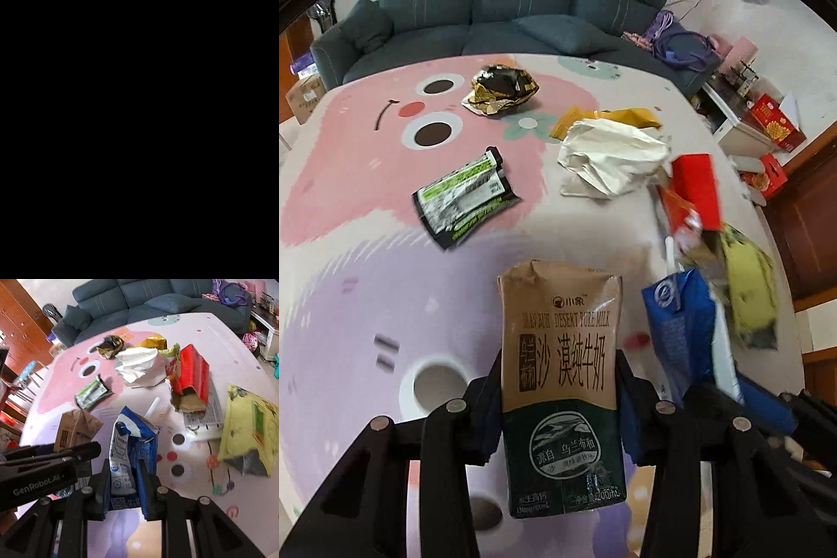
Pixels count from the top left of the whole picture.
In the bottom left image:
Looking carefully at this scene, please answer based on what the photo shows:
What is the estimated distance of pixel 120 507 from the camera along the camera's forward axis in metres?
0.092

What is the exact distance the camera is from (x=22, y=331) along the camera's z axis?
1.301 metres

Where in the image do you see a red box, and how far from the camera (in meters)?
[192,375], 0.160 meters

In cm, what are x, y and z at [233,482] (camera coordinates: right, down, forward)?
(13.0, 8.2, 14.5)

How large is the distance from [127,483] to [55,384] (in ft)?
1.328

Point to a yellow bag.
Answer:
(250, 426)

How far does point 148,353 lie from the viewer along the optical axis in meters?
0.192

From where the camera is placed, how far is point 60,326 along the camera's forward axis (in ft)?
3.437

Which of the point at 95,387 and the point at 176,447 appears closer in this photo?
the point at 176,447

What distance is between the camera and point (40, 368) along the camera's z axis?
2.039 meters

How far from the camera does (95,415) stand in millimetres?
260

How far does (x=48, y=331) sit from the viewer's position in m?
1.549

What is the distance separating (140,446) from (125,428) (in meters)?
0.022

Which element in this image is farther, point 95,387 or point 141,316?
point 141,316

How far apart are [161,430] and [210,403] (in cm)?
8.4

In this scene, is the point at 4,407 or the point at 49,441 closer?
the point at 49,441

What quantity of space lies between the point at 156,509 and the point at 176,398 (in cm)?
14.0

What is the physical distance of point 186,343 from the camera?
11.57 inches

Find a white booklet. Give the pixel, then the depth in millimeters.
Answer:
(204,415), 181 millimeters

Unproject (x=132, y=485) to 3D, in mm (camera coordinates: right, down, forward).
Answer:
(-4, 50, 96)

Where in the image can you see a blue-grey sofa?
[157, 292]
